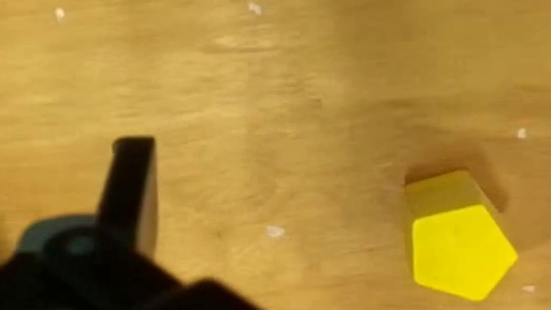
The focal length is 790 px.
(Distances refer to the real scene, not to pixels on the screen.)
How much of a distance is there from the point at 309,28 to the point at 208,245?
0.108 meters

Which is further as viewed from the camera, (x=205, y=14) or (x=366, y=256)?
(x=366, y=256)

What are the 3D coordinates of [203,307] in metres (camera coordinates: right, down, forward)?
(-0.009, 0.018, 0.093)

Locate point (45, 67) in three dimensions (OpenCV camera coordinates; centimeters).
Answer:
(-10.1, -3.9, 33.8)

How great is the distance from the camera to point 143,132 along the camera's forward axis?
0.343m

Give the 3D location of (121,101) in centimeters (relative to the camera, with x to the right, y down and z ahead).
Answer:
(-6.7, -2.4, 34.0)

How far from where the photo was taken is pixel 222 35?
32.6 cm

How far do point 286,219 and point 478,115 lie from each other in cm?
9.3

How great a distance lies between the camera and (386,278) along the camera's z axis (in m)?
0.353

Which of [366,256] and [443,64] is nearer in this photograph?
[443,64]

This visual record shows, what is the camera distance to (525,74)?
0.319 metres

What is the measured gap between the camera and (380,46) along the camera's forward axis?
322 mm

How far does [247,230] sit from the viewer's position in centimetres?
35.2

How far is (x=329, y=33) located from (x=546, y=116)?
3.68 inches

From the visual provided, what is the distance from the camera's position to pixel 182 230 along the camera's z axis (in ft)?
1.167

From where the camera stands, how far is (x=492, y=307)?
352 millimetres

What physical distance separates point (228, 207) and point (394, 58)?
0.320ft

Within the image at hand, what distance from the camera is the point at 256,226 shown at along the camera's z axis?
0.352 metres

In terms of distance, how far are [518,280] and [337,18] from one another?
137mm

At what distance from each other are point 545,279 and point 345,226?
3.42 inches

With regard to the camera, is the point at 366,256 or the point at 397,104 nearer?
the point at 397,104
